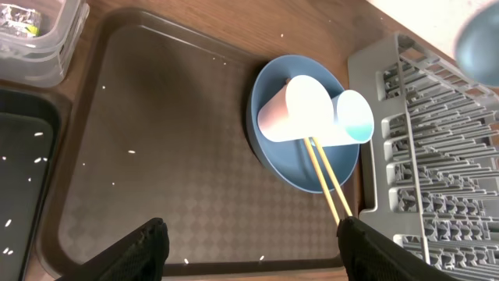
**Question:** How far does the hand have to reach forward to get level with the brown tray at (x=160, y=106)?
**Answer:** I'd say 21.8 cm.

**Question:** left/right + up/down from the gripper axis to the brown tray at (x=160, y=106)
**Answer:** To center the brown tray at (x=160, y=106) on the tool axis, the gripper moves 10.9 cm to the left and 2.3 cm down.

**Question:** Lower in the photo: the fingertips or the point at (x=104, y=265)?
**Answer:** In the photo, the point at (x=104, y=265) appears lower than the fingertips.

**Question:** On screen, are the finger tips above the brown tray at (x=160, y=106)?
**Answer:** No.

